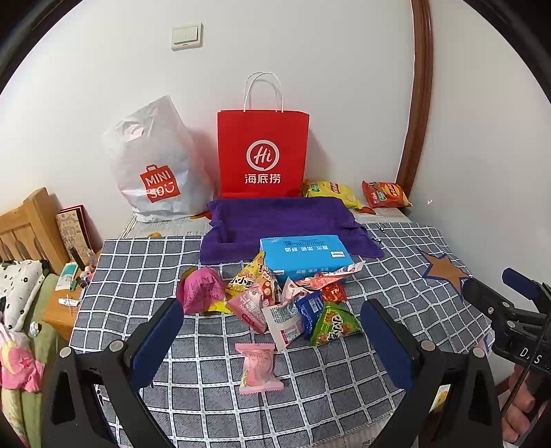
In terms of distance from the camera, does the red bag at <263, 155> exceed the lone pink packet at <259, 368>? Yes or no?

Yes

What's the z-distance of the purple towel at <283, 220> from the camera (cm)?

Approx. 55 centimetres

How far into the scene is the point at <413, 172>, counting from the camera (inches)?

Approx. 28 inches

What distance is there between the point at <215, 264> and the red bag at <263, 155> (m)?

Approx. 0.30 metres

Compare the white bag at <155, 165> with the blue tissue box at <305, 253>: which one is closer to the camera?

The blue tissue box

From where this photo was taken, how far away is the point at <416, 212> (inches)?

Approx. 28 inches

